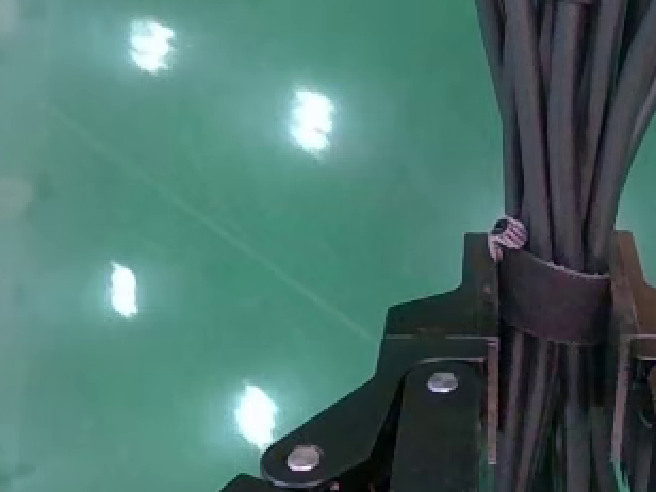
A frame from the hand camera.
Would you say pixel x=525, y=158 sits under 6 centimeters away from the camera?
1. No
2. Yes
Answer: 1
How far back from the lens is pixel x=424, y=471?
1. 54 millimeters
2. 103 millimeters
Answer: 2
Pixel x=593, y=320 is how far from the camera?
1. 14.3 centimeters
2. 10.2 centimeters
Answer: 1
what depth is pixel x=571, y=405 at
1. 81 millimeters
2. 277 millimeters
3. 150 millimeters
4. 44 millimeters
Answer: 3
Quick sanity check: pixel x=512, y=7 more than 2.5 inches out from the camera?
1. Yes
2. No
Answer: 1
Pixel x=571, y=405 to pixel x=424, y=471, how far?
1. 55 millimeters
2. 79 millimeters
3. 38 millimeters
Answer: 1
